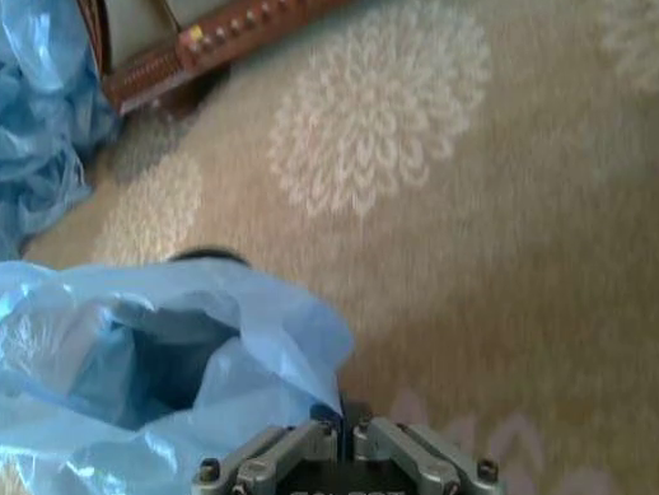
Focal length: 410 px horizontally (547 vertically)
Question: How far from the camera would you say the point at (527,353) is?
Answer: 48.9cm

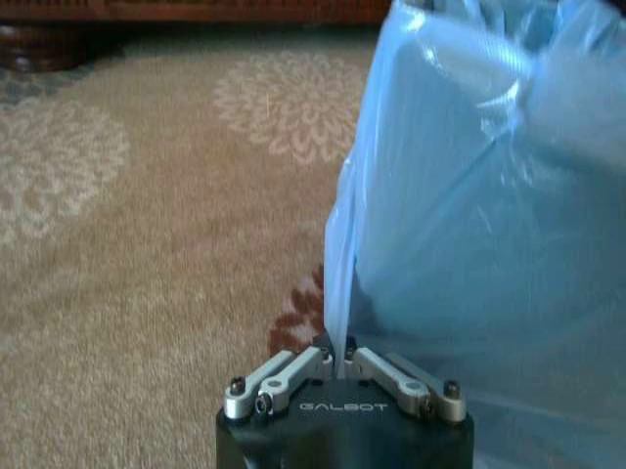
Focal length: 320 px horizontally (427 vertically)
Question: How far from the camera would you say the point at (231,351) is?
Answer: 34.3cm

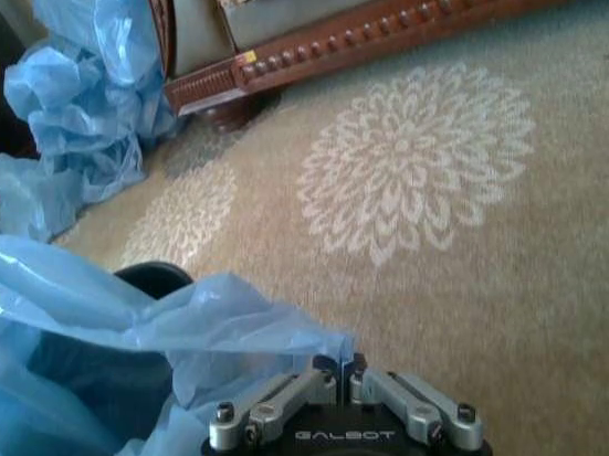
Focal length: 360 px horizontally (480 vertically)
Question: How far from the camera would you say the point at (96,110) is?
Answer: 113.3cm

